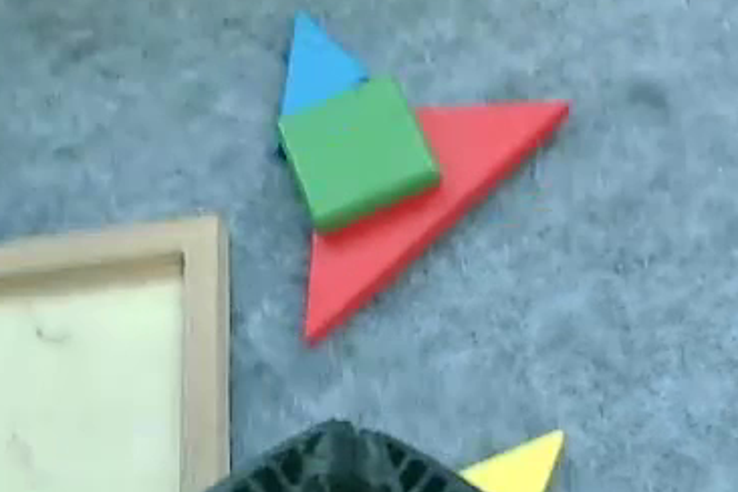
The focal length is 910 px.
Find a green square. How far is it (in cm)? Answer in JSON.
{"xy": [357, 150], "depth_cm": 23.4}
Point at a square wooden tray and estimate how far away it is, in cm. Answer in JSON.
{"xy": [17, 406], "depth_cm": 24.5}
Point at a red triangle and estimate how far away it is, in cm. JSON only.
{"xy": [482, 144], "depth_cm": 23.8}
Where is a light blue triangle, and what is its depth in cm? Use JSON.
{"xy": [321, 69], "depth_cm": 25.7}
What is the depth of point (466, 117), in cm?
24.2
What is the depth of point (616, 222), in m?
0.23
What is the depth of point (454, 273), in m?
0.24
